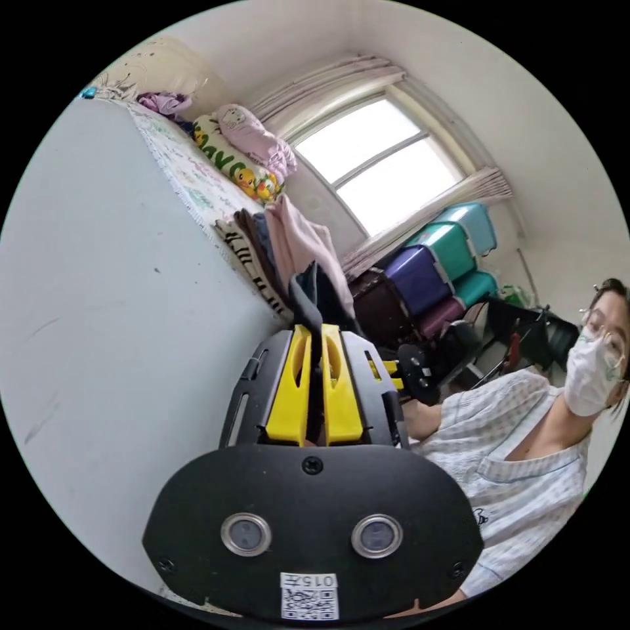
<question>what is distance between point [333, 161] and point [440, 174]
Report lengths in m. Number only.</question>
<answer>1.310</answer>
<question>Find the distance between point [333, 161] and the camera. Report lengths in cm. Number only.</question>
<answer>164.4</answer>
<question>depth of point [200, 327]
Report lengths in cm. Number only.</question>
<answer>19.3</answer>
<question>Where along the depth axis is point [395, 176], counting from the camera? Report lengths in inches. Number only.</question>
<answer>63.2</answer>
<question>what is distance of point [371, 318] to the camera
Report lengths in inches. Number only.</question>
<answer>49.4</answer>
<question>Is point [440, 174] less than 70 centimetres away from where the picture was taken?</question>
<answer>No.</answer>
